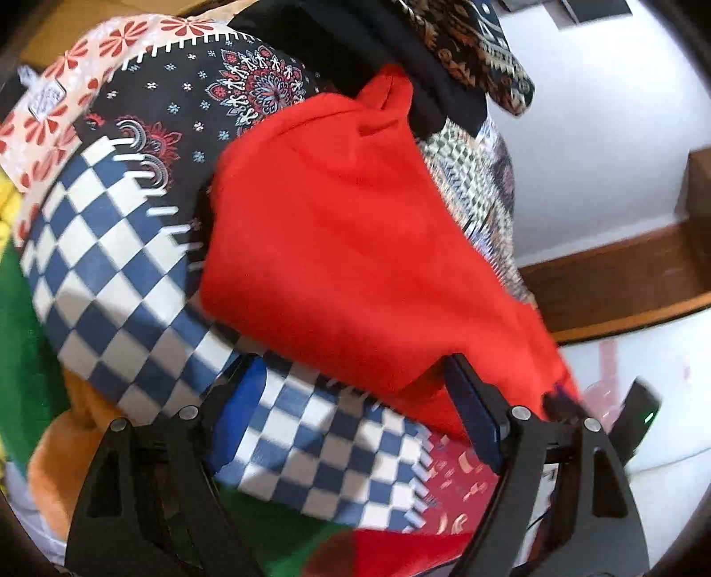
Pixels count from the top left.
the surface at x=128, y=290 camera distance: 7.6 cm
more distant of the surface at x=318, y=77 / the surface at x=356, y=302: the surface at x=318, y=77
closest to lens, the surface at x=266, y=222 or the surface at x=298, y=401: the surface at x=266, y=222
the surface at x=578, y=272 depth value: 167.1 cm
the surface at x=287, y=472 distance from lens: 9.7 cm
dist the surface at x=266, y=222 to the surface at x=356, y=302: 4.3 cm
